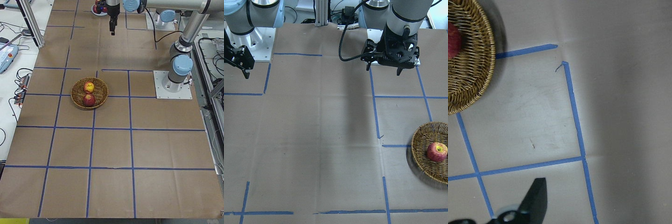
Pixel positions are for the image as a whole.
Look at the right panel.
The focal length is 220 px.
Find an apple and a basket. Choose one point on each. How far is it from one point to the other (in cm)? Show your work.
Apple: pixel (448, 40), depth ≈ 35.6 cm
Basket: pixel (472, 61), depth ≈ 41.4 cm
Offset across the image ≈ 2.4 cm
Depth offset = 41.4 − 35.6 = 5.8 cm
Straight-line distance = √(offset across the image² + depth offset²) = √(2.4² + 5.8²) = 6.3 cm
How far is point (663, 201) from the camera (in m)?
0.513
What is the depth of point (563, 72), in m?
0.428
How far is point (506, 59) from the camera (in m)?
0.420
